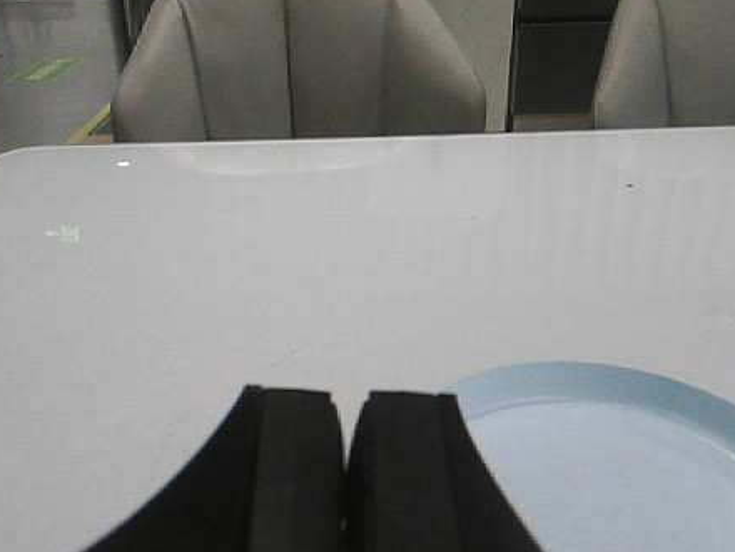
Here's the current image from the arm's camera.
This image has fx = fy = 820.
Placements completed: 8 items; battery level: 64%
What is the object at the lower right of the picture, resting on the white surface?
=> A light blue plate
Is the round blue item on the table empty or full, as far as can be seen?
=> It appears empty
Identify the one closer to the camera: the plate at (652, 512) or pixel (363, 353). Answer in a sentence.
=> I'd say the plate at (652, 512).
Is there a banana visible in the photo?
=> No
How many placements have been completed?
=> A total of 8 items have been placed.
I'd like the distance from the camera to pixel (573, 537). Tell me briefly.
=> 14 inches.
